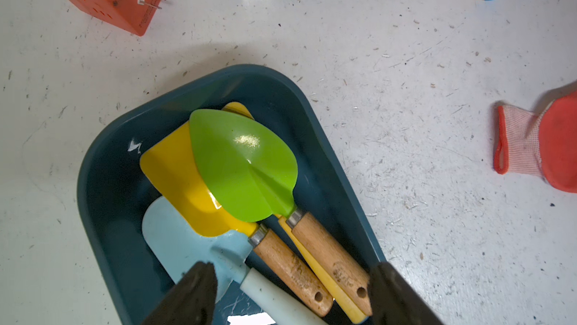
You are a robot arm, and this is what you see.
**Question:** What's the fingertip-to-target distance if the target is the red glove @ (x=565, y=144)?
A. 34.1 centimeters
B. 15.8 centimeters
C. 7.3 centimeters
**Answer:** A. 34.1 centimeters

